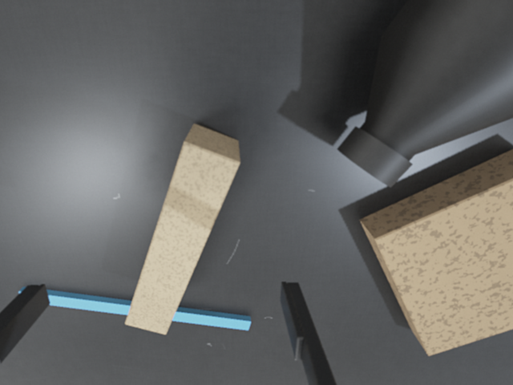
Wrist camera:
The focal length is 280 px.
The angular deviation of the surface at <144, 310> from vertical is 90°.
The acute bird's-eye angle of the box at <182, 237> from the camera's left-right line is 66°.
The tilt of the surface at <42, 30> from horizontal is 0°.
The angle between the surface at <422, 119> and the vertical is 56°.
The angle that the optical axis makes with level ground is 63°.
